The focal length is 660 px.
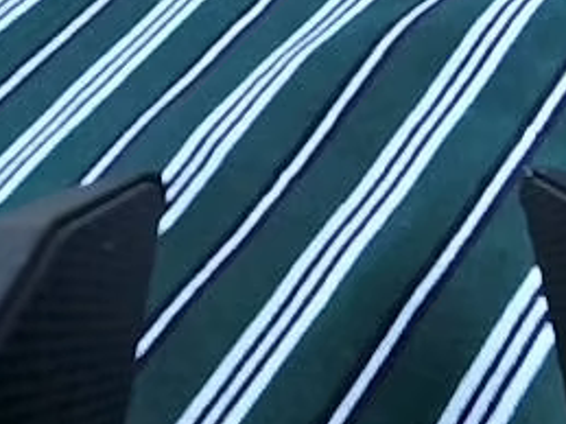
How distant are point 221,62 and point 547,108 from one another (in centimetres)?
7.3

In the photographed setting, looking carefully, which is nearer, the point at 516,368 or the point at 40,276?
the point at 40,276

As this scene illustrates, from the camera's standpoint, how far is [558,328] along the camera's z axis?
8.9 centimetres

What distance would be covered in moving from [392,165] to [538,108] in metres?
0.032

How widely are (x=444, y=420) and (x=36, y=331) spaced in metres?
0.073

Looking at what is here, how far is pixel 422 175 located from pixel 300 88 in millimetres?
35

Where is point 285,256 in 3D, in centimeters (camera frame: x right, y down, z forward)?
(0.0, 0.9, 12.9)

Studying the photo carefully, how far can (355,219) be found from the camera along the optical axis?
0.130 meters

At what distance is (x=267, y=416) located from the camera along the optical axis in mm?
116

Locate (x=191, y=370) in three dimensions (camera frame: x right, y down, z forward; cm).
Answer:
(-1.6, 2.8, 12.2)

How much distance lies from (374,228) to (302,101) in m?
0.034

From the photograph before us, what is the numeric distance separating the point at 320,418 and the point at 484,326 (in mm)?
33

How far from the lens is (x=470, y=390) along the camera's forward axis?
0.371 feet

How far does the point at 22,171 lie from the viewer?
0.148m

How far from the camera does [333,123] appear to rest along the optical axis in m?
0.140

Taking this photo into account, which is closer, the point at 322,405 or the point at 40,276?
the point at 40,276

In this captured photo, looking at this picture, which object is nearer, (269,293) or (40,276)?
(40,276)

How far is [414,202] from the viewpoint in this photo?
13.0 centimetres

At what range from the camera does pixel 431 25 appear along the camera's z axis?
0.147 meters

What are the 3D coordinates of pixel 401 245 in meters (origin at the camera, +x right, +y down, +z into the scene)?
(0.023, 0.006, 0.126)

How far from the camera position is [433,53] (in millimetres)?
143
